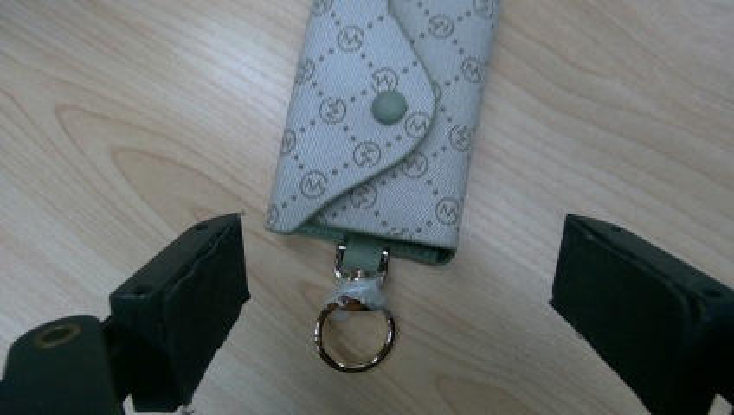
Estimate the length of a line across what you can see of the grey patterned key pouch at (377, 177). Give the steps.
Real size ≈ 5.9 cm
Opposite edges: (280, 160), (463, 193)
Apparent size = sqrt((463 - 280)^2 + (193 - 160)^2) = 186 px
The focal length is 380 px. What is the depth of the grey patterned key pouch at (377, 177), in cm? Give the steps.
Distance from the camera = focal length * real size / apparent size = 380 * 5.9 / 186 = 12.1 cm
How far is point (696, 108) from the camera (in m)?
0.141
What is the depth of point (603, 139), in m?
0.141
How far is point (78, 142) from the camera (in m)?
0.144
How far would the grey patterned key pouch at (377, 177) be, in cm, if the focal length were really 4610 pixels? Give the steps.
Distance from the camera = focal length * real size / apparent size = 4610 * 5.9 / 186 = 146.2 cm
